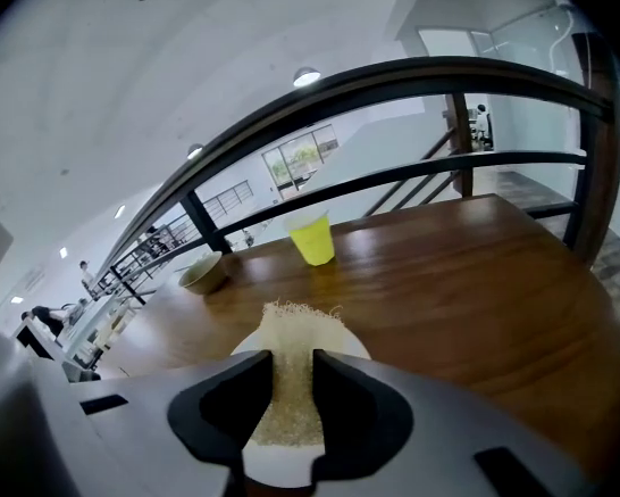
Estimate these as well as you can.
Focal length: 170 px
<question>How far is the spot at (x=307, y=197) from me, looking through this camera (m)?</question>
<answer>0.457 metres</answer>
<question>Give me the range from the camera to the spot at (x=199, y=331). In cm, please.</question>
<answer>22.6 centimetres</answer>
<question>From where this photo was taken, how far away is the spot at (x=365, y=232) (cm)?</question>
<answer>31.1 centimetres</answer>
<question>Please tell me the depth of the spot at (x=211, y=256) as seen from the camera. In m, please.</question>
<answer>0.377 metres</answer>
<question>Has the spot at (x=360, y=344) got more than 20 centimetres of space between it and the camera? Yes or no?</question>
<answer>no</answer>
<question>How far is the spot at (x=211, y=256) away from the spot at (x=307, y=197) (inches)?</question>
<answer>11.4 inches</answer>
